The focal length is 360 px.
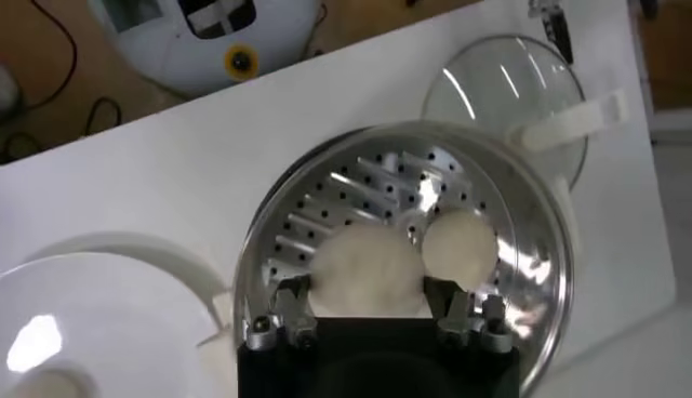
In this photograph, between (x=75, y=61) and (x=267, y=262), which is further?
(x=75, y=61)

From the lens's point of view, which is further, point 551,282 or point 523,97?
point 523,97

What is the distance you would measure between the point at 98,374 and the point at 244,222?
0.266 meters

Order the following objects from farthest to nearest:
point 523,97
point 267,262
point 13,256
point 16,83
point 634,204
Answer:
point 16,83
point 634,204
point 523,97
point 13,256
point 267,262

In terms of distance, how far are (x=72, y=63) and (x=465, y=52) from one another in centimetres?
113.0

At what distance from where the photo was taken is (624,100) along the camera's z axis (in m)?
0.448

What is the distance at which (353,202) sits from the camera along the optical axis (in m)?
0.343

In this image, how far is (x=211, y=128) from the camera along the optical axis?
0.446m

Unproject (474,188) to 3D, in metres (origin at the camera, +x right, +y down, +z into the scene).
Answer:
(0.128, -0.012, 0.366)

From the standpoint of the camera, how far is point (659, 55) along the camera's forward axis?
4.811 ft

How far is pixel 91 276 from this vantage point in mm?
418

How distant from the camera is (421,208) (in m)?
0.359

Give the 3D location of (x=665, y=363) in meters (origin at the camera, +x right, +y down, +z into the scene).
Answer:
(0.486, 0.251, 0.542)

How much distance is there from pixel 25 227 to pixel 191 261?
0.188 meters

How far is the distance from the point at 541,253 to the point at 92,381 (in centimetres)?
55.5

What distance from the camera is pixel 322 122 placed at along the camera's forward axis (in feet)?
1.560

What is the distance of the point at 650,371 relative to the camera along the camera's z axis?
54.0cm
